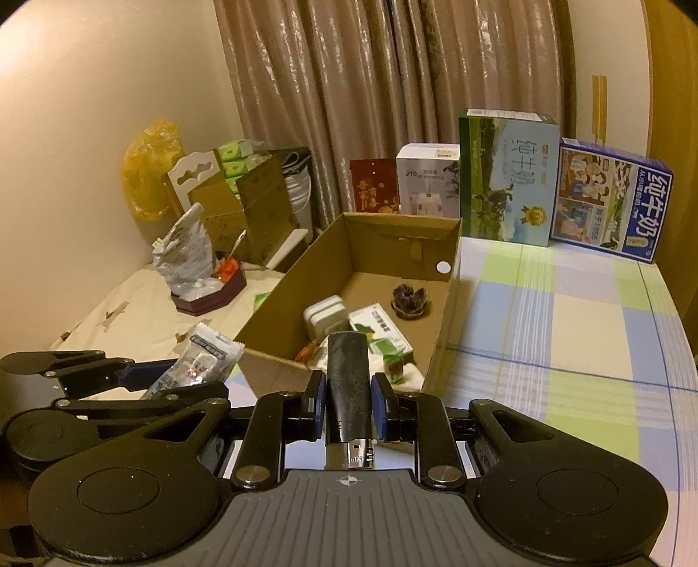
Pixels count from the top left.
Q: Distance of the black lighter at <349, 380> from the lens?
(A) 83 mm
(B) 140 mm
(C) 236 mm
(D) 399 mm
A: B
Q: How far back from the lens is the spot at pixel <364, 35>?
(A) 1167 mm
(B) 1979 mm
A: A
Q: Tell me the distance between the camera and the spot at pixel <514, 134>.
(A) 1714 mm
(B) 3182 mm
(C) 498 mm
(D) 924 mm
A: C
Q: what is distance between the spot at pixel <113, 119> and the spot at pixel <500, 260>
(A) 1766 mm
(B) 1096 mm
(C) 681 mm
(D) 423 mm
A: A
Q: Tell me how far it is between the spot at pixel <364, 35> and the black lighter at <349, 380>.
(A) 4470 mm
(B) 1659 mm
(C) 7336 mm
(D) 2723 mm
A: B
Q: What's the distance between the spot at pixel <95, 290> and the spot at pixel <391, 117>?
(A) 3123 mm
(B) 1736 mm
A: B
